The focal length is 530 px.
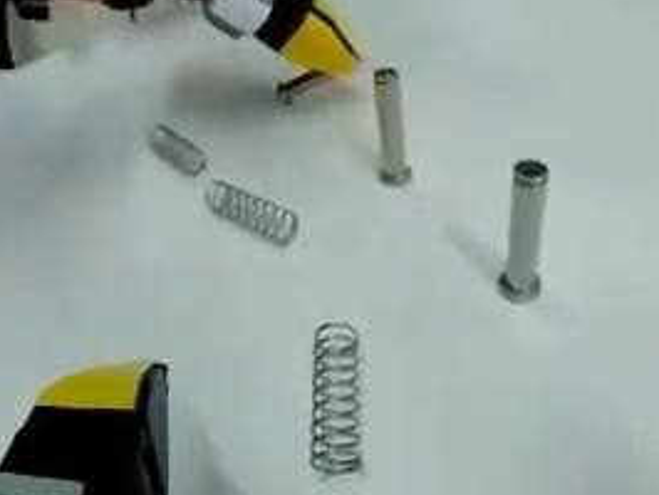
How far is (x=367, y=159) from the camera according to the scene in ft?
0.919

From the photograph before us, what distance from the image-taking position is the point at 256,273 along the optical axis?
22.8 centimetres

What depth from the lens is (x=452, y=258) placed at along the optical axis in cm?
21.6

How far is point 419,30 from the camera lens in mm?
411

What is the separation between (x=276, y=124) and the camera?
1.053ft

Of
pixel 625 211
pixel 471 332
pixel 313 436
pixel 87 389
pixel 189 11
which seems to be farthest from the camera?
pixel 189 11

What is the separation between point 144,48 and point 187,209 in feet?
0.975

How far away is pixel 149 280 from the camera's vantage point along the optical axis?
0.233 metres

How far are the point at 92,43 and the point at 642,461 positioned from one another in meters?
0.617

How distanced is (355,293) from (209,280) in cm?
6.6

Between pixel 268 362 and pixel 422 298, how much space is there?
0.211ft

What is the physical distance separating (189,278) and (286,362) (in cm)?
6.7

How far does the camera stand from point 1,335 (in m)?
0.216

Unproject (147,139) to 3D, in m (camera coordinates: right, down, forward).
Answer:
(-0.124, -0.067, 0.334)

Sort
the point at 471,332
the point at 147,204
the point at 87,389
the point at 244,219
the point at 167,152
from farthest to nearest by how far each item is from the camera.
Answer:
the point at 167,152, the point at 147,204, the point at 244,219, the point at 471,332, the point at 87,389

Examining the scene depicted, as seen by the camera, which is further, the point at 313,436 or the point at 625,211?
the point at 625,211

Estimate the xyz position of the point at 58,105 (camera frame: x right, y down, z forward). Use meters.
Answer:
(-0.243, -0.112, 0.408)

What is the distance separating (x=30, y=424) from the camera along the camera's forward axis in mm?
80

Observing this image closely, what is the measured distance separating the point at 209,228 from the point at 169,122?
0.130 meters

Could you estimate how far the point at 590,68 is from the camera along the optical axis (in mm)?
324

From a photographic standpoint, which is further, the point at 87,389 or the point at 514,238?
the point at 514,238

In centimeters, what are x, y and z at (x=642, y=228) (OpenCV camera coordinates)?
(14.0, -0.4, 20.7)
